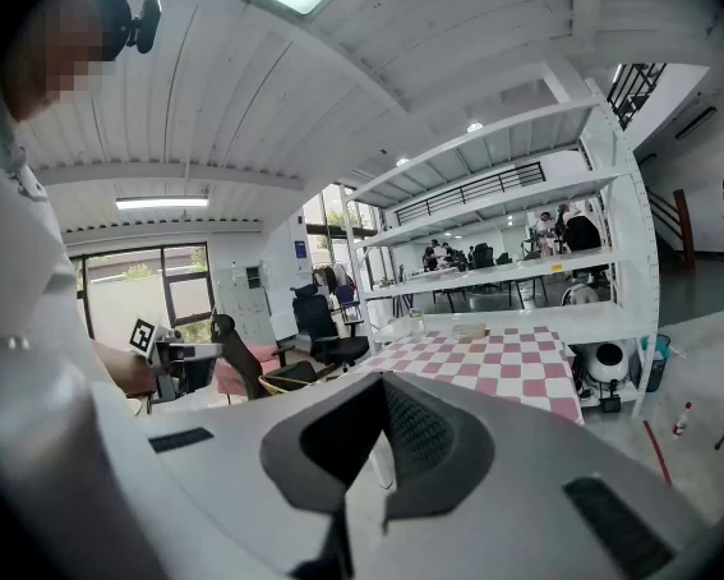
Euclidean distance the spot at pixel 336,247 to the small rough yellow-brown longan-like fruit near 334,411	not in frame
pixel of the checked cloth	505,358
